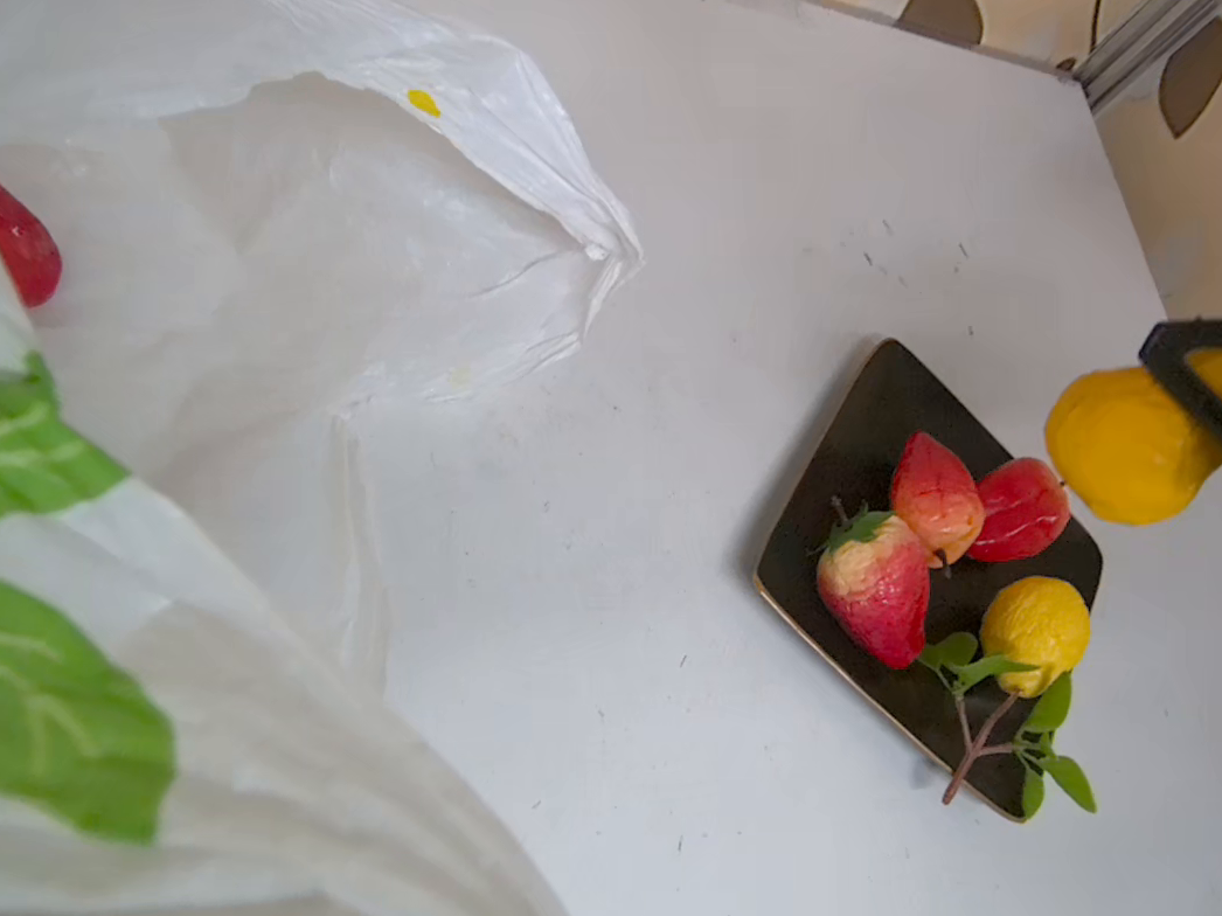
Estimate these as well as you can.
(1) Left or right: which direction should I push the dark plate at [898, 402] to widen its gap from the photo's centre line?
Solution: Right
(2) Where would the dark plate at [898, 402] land, bottom or top, once the image is given a quarter-turn clockwise?
Solution: Bottom
